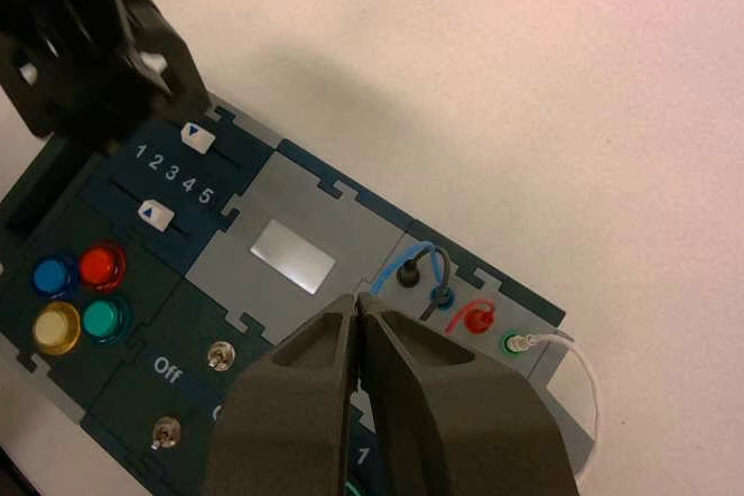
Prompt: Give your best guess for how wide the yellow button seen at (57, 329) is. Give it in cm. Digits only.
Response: 2.8

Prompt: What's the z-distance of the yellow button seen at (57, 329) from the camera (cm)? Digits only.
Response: 29.2

